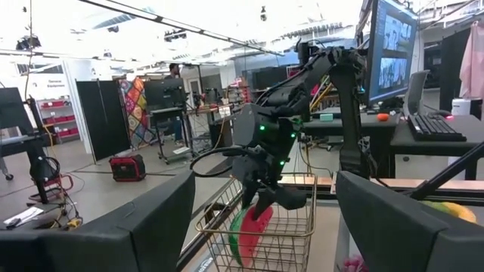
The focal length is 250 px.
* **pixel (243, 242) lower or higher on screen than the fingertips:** lower
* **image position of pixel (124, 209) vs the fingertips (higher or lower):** lower
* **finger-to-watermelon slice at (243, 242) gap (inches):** 16
